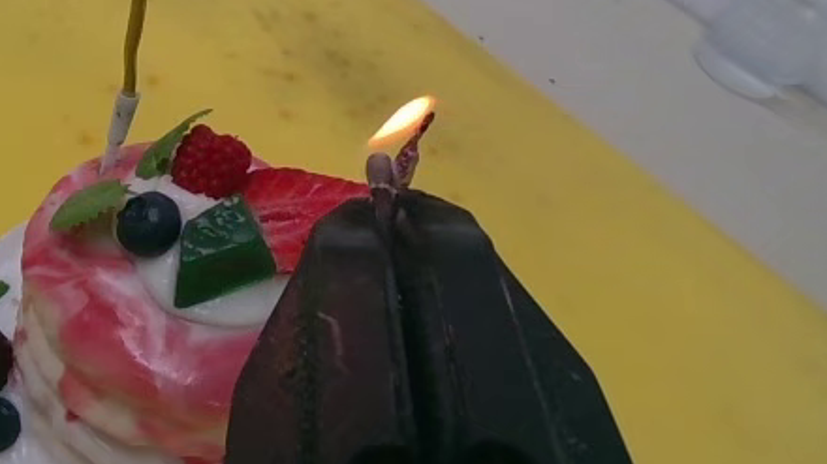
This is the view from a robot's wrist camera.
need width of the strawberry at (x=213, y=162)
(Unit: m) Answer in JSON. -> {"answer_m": 0.017}
